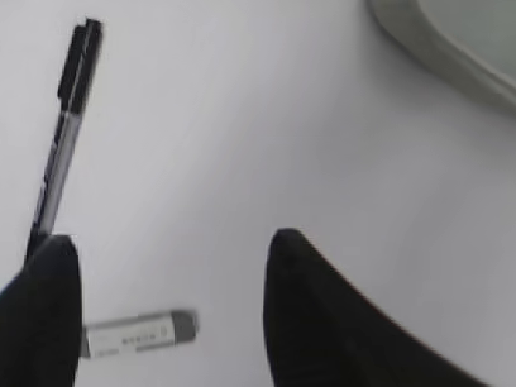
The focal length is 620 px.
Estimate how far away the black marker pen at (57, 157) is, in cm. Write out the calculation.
Actual size ≈ 11.7 cm
Opposite edges: (36, 246), (91, 19)
Size in pixels = √((91 − 36)² + (246 − 19)²) = 234 px
Depth = focal length × actual size / size in pixels = 620 × 11.7 / 234 = 31.0 cm
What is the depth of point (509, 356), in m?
0.342
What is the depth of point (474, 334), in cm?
33.9
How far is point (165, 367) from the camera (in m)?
0.335
